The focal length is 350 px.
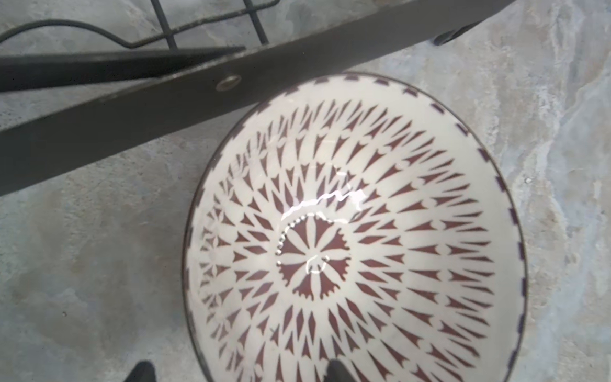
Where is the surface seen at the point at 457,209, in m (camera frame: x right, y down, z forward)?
(0.055, 0.006, 0.146)

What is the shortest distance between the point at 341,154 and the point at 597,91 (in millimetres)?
186

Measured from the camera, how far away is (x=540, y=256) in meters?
0.218

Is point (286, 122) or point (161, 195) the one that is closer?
point (286, 122)

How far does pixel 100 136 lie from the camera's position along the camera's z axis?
0.315 ft

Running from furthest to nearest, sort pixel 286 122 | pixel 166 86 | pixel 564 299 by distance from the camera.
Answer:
1. pixel 564 299
2. pixel 286 122
3. pixel 166 86

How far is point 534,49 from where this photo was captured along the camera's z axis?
9.06 inches

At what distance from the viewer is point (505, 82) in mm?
220

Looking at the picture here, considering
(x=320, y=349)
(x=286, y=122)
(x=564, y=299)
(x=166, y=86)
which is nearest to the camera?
(x=166, y=86)

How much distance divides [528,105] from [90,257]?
9.50 inches

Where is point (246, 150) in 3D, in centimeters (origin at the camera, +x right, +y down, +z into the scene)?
(-2.1, -1.3, 11.6)

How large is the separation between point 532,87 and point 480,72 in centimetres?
3.5

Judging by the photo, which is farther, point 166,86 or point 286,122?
point 286,122

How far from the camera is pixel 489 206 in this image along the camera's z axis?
13.9 centimetres

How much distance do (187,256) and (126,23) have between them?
111 millimetres

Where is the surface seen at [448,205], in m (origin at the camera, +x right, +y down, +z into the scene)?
(0.052, 0.005, 0.148)

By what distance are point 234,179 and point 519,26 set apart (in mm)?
201

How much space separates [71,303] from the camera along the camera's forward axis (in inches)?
5.13

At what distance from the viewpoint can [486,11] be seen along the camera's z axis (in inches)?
6.68

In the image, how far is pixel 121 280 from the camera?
138 millimetres

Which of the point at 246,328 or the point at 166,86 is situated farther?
the point at 246,328

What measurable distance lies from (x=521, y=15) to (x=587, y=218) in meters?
0.114

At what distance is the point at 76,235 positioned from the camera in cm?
13.3
